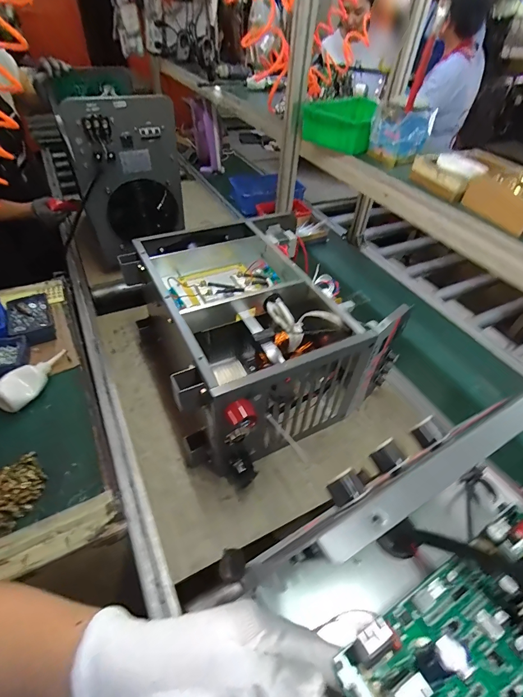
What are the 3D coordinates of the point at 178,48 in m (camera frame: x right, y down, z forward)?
(-0.470, -1.692, 1.951)

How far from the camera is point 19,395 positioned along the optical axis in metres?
0.71

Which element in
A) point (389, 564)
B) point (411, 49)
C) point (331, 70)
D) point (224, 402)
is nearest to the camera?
point (389, 564)

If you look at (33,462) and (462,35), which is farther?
(462,35)

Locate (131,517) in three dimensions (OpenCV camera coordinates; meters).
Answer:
(-0.230, 0.298, 0.610)

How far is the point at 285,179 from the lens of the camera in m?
1.05

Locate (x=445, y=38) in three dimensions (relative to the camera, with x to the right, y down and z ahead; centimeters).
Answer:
(83.1, -139.7, 155.9)

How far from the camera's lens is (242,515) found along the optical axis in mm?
606

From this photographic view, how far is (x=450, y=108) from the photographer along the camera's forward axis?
5.449 feet

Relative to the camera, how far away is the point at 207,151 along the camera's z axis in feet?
5.97

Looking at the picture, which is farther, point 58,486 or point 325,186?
point 325,186

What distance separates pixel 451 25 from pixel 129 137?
1592 millimetres

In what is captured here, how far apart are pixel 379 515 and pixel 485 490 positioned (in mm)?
220

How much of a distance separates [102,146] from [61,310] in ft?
1.48

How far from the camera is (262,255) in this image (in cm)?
85.0

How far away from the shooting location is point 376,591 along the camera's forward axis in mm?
291

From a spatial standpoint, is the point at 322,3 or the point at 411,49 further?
the point at 322,3

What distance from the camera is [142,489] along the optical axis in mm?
647

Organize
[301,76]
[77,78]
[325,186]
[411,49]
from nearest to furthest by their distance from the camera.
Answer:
[301,76], [411,49], [77,78], [325,186]

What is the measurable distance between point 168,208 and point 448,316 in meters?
1.01

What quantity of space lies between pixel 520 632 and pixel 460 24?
2.21 meters

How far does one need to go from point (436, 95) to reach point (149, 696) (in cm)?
217.7

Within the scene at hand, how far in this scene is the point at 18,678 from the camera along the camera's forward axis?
230mm
